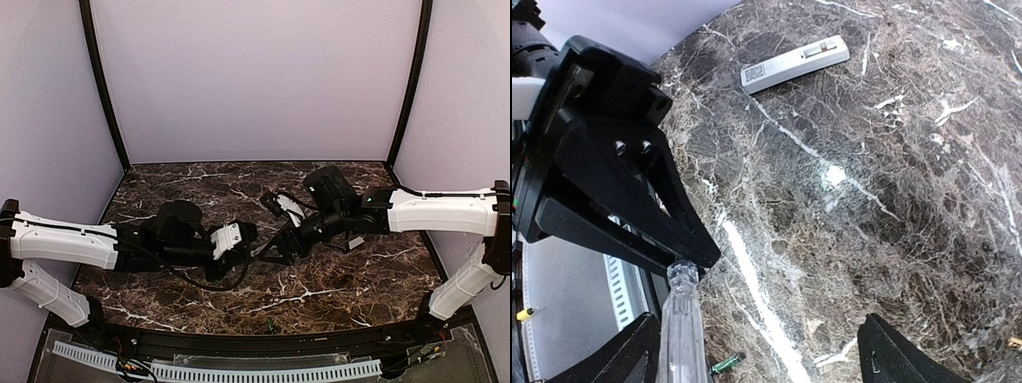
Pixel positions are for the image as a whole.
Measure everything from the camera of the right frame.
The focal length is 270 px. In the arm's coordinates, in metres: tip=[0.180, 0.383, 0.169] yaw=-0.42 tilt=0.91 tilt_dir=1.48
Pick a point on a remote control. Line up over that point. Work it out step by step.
Remote control: at (795, 64)
Where the gripper would land: (828, 312)
Error right in the image ≈ -0.008 m
Error up in the image ≈ 0.290 m
Image right, in the arm's axes = (cos(yaw), sin(yaw)) = (cos(-0.42), sin(-0.42)) = (0.913, -0.408)
Image up, in the arm's axes = (-sin(yaw), cos(yaw)) = (0.408, 0.913)
Move = error right * image right + error up * image up = -0.008 * (0.913, -0.408) + 0.290 * (0.408, 0.913) = (0.111, 0.268) m
New position = tip + move = (0.180, 0.383) + (0.111, 0.268) = (0.291, 0.651) m
Length of the move = sqrt(0.111^2 + 0.268^2) = 0.290 m
Already lined up (within 0.02 m)? 0.290 >= 0.02, so no
